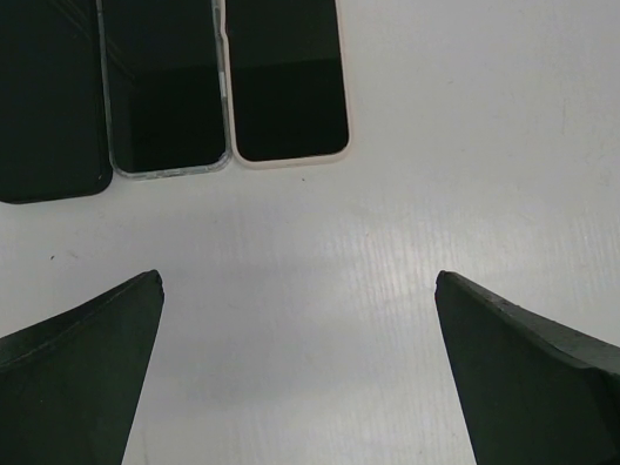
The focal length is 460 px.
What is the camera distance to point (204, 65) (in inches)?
11.22

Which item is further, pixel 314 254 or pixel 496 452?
pixel 314 254

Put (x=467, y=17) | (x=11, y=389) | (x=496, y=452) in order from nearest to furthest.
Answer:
(x=11, y=389)
(x=496, y=452)
(x=467, y=17)

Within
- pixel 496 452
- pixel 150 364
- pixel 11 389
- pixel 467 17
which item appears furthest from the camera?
pixel 467 17

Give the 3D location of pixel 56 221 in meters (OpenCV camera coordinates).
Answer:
(-0.159, -0.007, 0.285)

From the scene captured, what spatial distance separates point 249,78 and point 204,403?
0.202 m

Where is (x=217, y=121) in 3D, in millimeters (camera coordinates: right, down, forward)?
(-57, -69, 283)

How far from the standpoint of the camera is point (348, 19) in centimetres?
29.9

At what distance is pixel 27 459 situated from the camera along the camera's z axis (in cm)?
7.7

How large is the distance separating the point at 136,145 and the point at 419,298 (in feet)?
0.654

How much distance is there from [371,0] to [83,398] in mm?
291

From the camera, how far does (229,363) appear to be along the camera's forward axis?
28.2 centimetres

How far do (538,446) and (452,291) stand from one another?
5.3 cm

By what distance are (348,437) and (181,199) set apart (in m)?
0.179

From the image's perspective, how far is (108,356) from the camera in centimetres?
10.8

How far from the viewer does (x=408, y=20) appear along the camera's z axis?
30.0 centimetres

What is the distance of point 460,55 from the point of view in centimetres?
30.0

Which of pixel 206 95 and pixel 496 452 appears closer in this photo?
pixel 496 452

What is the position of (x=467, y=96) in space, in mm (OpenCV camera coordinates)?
(102, -88, 298)

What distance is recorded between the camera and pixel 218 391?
28.1 centimetres

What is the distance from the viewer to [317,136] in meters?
0.284

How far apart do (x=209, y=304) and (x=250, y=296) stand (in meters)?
0.026
